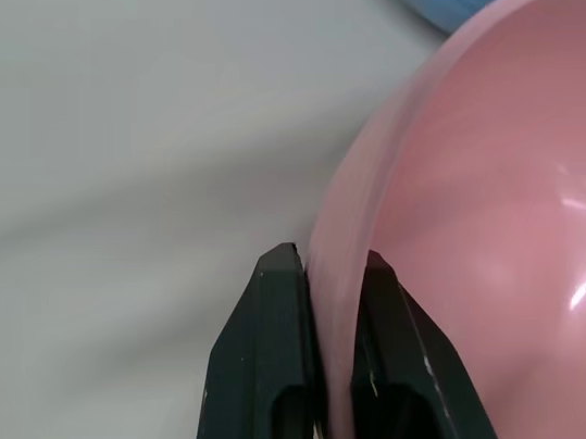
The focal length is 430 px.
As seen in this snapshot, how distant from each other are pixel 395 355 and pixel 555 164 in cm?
10.5

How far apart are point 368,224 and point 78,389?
0.099 m

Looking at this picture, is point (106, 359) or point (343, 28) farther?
point (343, 28)

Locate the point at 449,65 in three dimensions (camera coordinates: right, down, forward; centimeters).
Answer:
(2.2, -2.2, 6.2)

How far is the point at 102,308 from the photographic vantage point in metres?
0.124

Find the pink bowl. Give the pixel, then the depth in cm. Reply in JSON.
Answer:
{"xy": [483, 231], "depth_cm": 13.2}

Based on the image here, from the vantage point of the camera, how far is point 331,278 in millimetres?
67

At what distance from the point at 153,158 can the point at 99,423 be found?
81 millimetres

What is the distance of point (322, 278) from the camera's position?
7.1 cm

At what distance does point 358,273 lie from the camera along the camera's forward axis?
63mm

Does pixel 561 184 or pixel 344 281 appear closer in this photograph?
pixel 344 281

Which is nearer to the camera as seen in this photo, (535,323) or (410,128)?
(410,128)

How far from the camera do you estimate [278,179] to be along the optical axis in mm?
151

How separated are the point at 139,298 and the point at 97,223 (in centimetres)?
2.7

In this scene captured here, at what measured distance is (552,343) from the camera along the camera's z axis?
0.142 metres

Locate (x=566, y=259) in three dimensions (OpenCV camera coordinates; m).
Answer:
(0.089, 0.013, 0.143)

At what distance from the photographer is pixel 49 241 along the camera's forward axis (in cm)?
12.6

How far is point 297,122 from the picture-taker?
0.526 ft
